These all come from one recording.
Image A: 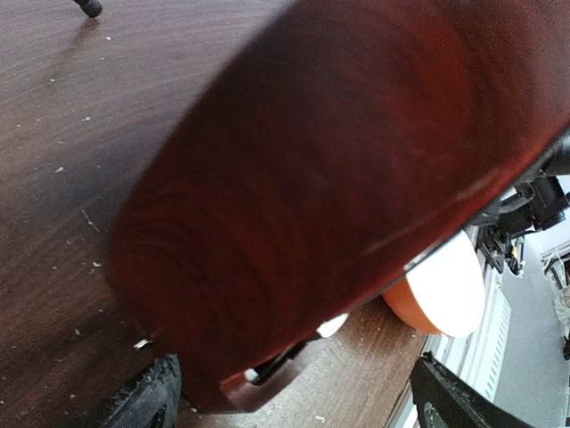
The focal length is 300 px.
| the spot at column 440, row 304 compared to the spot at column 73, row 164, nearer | the spot at column 73, row 164 |
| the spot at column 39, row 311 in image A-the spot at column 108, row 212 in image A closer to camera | the spot at column 39, row 311 in image A |
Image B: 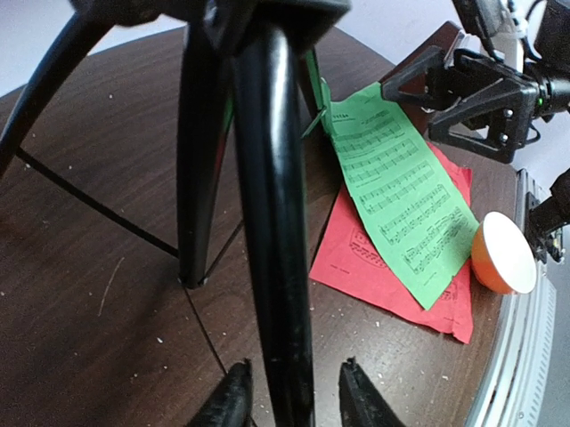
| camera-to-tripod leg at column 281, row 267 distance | 5.8cm |
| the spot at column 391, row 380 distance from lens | 24.0cm |
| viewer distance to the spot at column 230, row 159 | 32.0cm |
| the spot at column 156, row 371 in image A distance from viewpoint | 8.0cm |
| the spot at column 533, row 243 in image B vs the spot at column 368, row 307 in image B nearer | the spot at column 368, row 307 in image B |
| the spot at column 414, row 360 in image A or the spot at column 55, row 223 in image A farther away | the spot at column 414, row 360 in image A |
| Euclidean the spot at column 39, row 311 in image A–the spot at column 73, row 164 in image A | 9.5cm |
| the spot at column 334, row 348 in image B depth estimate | 24.3cm |
